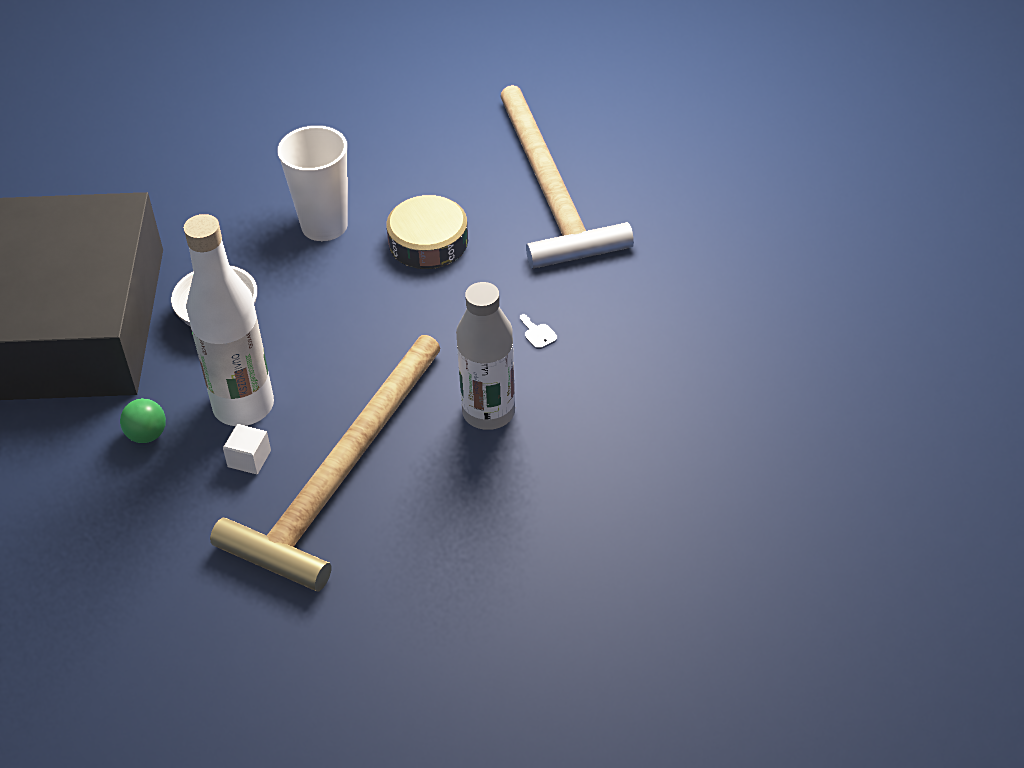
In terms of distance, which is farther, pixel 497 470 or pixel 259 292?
pixel 259 292

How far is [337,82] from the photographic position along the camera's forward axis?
1.83 m

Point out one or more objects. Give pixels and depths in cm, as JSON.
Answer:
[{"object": "ball", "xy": [142, 420], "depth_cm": 143.2}, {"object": "bottle", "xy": [485, 359], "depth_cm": 138.9}]

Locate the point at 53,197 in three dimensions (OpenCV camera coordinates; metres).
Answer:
(-0.471, -0.192, 1.578)

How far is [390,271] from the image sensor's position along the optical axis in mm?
1611

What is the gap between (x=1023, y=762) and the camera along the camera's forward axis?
1218mm

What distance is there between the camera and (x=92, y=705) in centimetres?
127.3

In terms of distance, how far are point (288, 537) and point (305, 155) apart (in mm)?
462

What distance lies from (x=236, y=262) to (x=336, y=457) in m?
0.32

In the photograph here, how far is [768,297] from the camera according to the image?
1571 millimetres

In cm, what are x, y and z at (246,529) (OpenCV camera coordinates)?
(-23.5, 12.9, 136.0)

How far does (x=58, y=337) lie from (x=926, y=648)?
83.3 centimetres

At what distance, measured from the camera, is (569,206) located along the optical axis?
1635 millimetres

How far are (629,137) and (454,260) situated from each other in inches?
11.06

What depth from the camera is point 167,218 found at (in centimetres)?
167.6

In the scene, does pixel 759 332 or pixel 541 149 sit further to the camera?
pixel 541 149

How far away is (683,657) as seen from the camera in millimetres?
1290

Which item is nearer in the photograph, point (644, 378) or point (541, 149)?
point (644, 378)
